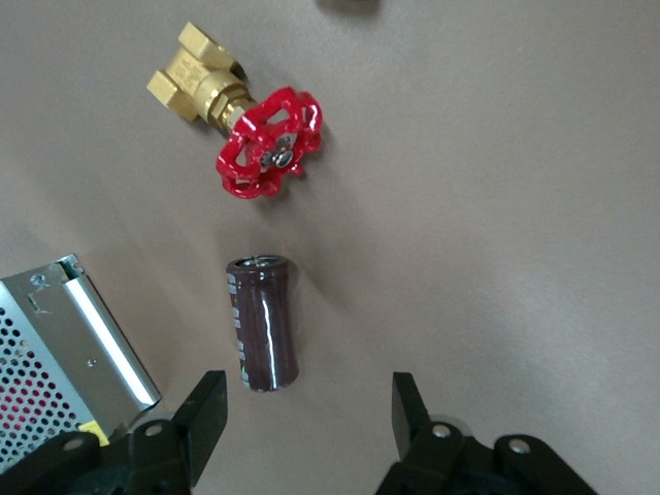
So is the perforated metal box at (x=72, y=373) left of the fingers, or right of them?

Left!

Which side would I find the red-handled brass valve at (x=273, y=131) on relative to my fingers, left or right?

Left, judging by the image.

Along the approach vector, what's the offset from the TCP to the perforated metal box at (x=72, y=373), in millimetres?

That'd be 31 mm.

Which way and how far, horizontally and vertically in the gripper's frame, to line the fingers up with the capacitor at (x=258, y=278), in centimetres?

It's 2.4 cm to the left and 4.8 cm up.

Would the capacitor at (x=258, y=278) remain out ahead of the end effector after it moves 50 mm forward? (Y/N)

N

